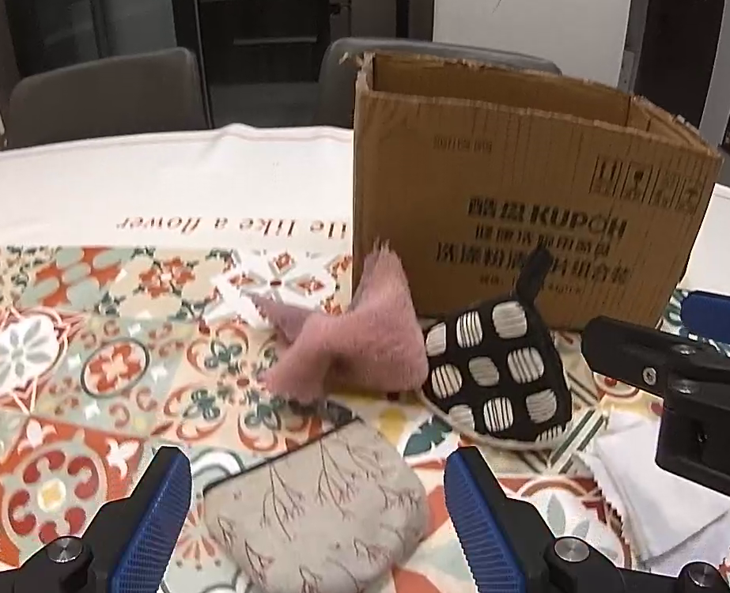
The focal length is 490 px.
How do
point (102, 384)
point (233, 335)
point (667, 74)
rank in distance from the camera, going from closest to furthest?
point (102, 384) → point (233, 335) → point (667, 74)

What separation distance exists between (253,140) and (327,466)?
0.479 metres

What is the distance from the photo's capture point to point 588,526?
0.217m

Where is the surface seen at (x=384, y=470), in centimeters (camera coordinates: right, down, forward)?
(1.1, 8.6, 23.0)

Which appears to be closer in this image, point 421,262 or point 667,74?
point 421,262

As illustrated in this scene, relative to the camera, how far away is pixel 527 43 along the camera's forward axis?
1.229 m

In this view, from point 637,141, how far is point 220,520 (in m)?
0.296

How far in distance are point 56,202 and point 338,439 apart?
0.453m

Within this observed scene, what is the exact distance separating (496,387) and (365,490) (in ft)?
0.283

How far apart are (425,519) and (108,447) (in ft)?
0.592

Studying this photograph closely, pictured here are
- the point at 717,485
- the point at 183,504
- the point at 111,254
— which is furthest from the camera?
the point at 111,254

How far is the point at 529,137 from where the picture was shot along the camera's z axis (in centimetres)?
24.3

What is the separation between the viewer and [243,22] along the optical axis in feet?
9.501

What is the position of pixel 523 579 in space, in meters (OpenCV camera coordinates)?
(0.028, 0.048, 0.070)

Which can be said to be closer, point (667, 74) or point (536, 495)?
point (536, 495)

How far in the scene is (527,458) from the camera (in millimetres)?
252

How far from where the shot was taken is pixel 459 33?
1.239 m

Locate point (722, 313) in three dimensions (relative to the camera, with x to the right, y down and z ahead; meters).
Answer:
(0.143, 0.004, 0.156)

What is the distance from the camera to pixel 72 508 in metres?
0.208

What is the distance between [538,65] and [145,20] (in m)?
1.335

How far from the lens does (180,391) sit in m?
0.278

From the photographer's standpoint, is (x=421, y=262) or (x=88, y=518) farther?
(x=421, y=262)

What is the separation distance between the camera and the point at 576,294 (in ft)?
1.002
